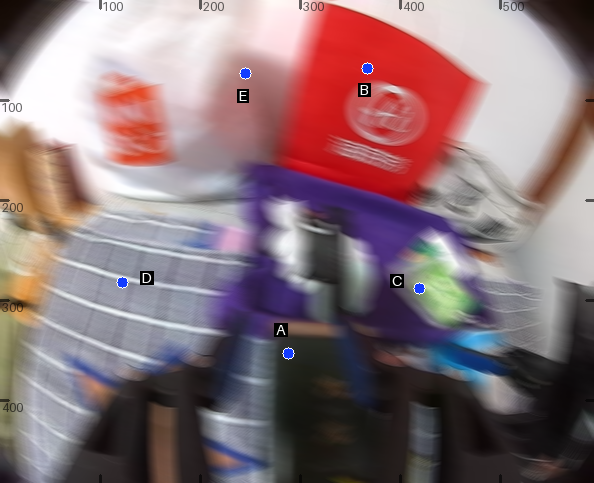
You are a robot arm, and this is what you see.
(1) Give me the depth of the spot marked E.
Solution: 26.2cm
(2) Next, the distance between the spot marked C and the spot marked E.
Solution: 39.7cm
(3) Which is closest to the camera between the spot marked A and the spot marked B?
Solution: The spot marked A
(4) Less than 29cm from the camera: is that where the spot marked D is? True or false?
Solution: True
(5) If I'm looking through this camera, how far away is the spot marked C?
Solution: 24.9cm
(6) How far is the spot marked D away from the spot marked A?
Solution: 19.0cm
